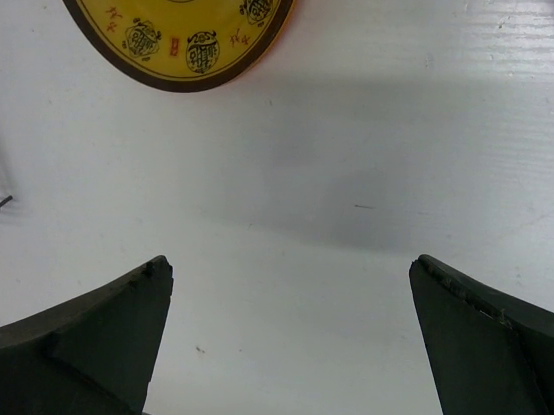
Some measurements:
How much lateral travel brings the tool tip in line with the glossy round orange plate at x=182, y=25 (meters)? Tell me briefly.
Around 0.058 m to the left.
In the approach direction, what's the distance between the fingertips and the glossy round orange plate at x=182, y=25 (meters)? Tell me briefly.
I'd say 0.133 m.
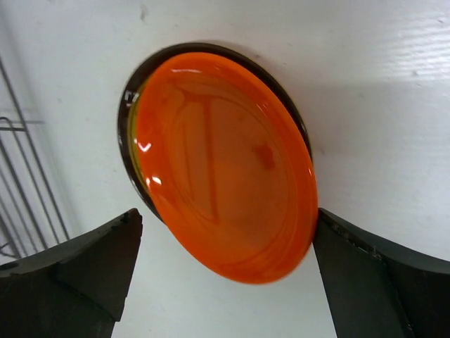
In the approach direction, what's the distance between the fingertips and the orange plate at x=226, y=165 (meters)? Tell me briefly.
I'd say 0.049 m.
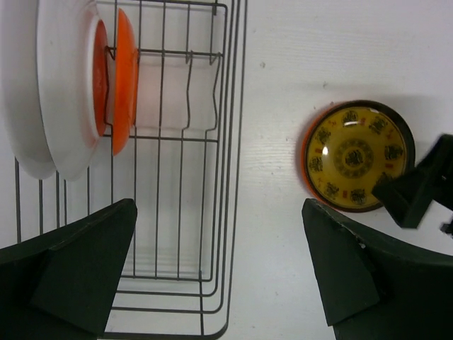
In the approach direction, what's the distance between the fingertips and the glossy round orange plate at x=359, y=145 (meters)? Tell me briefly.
I'd say 0.185 m.
